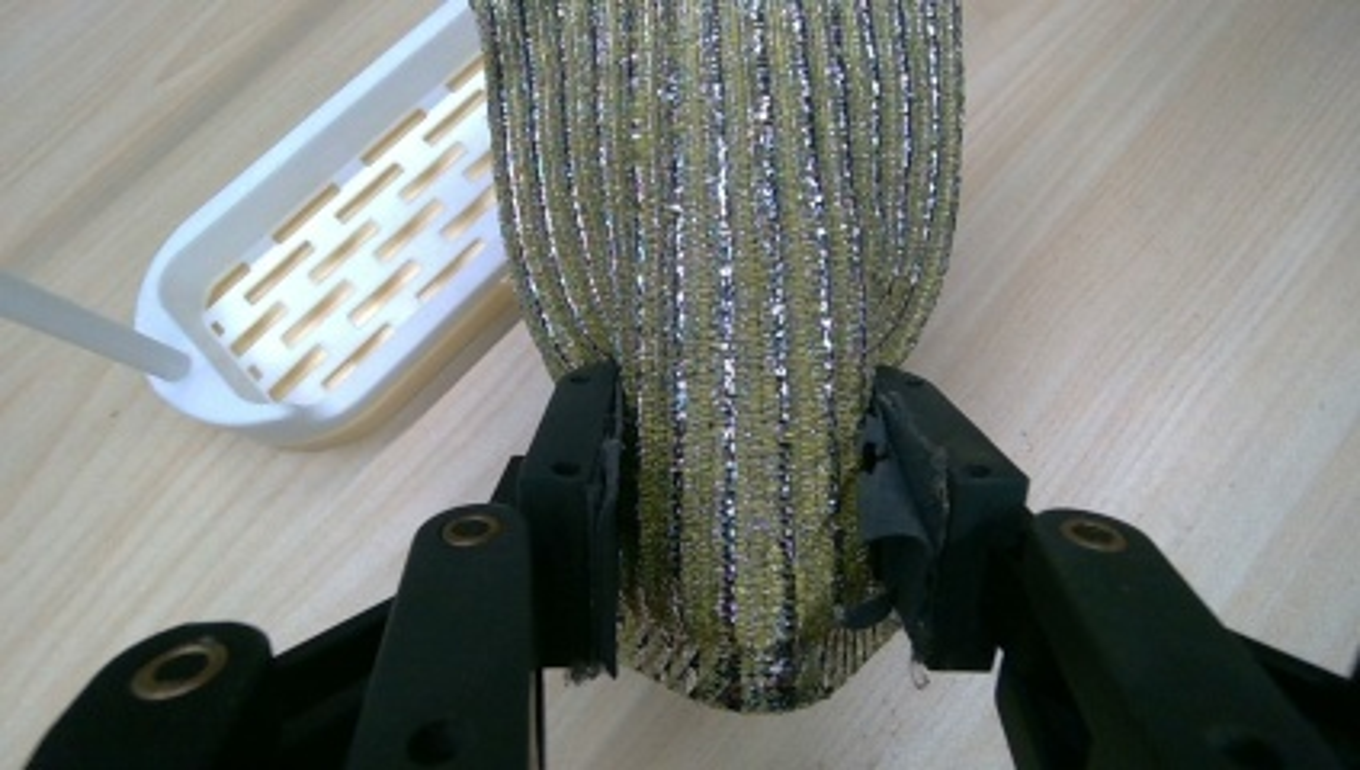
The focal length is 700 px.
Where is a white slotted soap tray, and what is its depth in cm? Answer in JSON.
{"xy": [319, 287], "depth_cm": 18.1}
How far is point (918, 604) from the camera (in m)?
0.078
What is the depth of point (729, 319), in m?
0.086
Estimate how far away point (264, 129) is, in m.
0.213
